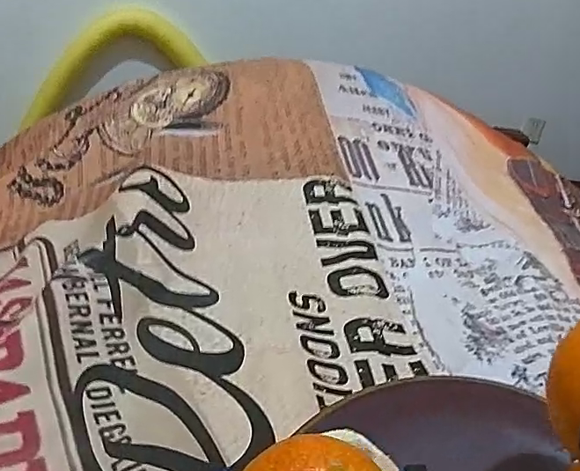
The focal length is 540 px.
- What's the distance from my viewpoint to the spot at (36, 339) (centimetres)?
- 23.9 cm
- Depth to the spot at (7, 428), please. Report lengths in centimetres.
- 19.9 cm
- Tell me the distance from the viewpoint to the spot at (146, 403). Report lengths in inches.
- 9.3 in
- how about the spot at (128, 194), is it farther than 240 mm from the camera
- yes
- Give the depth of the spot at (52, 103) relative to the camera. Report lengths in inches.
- 48.6 in
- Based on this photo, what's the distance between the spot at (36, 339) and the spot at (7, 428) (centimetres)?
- 5.1 cm
